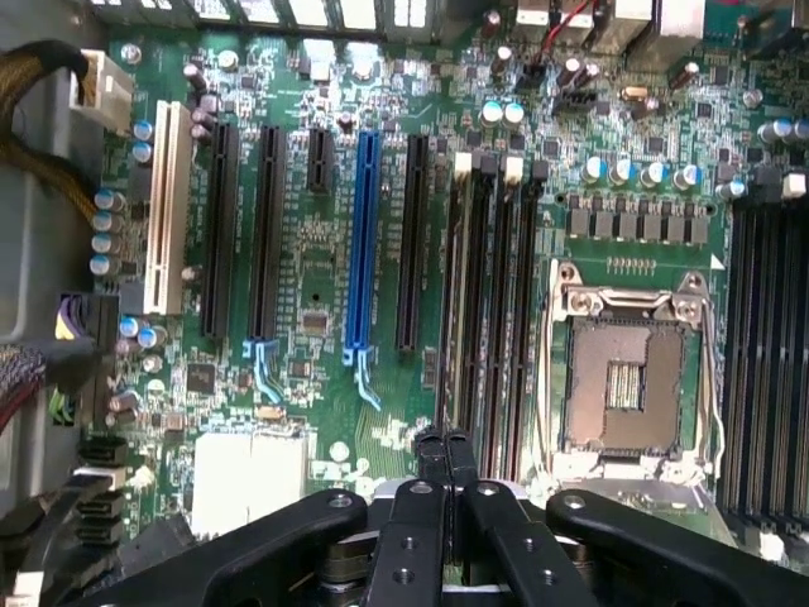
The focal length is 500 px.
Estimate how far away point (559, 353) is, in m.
0.21
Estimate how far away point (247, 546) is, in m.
0.09
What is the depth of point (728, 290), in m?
0.22
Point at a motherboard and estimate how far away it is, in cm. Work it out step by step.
Location: (473, 237)
Edges: (91, 265), (728, 271)
Size in the image = sqrt((728 - 91)^2 + (271 - 265)^2) = 637 px
Real size: about 27.1 cm
Distance from the camera = focal length * real size / size in the image = 500 * 27.1 / 637 = 21.3 cm
